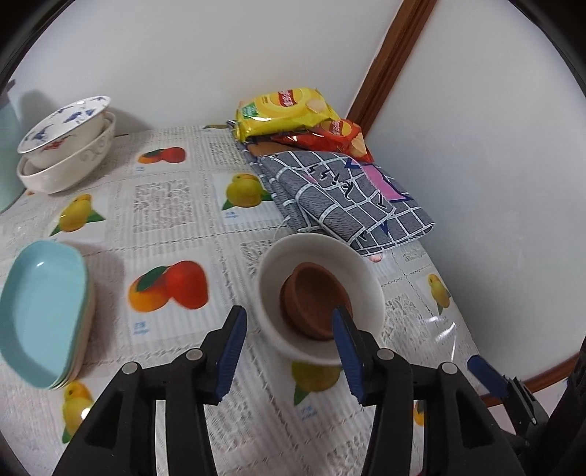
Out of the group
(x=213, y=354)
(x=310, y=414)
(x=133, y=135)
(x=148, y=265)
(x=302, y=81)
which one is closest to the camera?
(x=213, y=354)

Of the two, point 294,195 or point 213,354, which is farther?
point 294,195

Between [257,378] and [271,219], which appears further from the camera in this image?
[271,219]

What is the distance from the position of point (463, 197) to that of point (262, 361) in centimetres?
49.9

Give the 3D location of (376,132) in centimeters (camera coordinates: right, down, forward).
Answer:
(24.4, -34.3, 53.0)

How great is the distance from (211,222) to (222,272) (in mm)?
70

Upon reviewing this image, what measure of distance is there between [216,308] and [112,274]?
12.0cm

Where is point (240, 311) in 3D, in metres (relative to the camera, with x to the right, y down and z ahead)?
(-0.025, 0.029, 0.111)

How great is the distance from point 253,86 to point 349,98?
27.7 centimetres

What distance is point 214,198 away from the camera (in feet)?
0.92

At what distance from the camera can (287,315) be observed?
0.18m

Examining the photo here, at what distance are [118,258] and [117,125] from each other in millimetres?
328

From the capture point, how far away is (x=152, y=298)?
7.31 inches

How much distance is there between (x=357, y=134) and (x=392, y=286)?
30.2cm

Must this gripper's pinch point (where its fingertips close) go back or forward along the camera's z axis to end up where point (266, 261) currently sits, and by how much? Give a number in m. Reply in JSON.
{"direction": "forward", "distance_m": 0.054}

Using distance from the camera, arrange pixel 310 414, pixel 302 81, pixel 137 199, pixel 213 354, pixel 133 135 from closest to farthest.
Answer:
pixel 213 354, pixel 310 414, pixel 137 199, pixel 133 135, pixel 302 81

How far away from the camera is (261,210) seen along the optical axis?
0.30 metres

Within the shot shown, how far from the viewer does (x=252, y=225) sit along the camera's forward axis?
277mm

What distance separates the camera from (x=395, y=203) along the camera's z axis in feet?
1.17

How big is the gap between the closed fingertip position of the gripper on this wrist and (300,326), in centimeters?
4.6

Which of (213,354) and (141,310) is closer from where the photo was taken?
(213,354)

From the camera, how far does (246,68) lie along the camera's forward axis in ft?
1.11

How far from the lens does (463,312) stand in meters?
0.41

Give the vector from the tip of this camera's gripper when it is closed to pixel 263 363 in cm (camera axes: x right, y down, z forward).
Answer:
(-2.3, 6.5, 5.8)

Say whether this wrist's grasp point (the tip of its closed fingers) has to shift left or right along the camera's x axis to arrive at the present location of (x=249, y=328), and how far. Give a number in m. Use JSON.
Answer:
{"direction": "left", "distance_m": 0.037}

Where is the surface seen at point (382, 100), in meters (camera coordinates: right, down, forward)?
(0.254, -0.419, 0.465)

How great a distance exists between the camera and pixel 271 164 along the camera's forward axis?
0.945 feet
